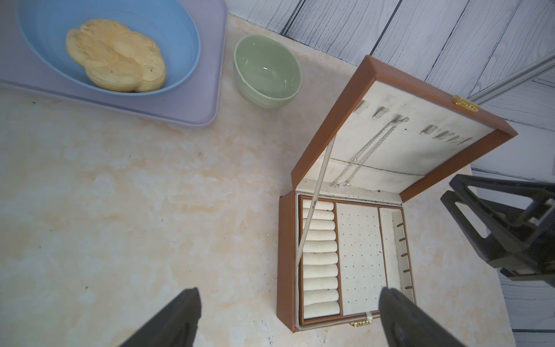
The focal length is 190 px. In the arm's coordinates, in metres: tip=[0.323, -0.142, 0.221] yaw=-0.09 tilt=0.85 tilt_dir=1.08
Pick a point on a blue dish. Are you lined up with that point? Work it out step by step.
Blue dish: at (183, 36)
Where the gripper would land if lowered straight down: (224, 262)
Offset right in the image ~ -0.094 m
Offset up in the image ~ 0.322 m
Image right, in the arm's axes = (cos(yaw), sin(yaw)) = (cos(-0.09), sin(-0.09)) = (0.996, -0.090)
Image up, in the arm's axes = (-sin(yaw), cos(yaw)) = (0.090, 0.996)
Move = offset right * image right + offset up * image up = -0.094 * (0.996, -0.090) + 0.322 * (0.090, 0.996) = (-0.065, 0.329) m
Goal = tip + move = (0.323, -0.142) + (-0.065, 0.329) = (0.258, 0.187) m
Length of the move = sqrt((-0.065)**2 + 0.329**2) = 0.335 m
Lined up (within 0.02 m)? 0.335 >= 0.02, so no
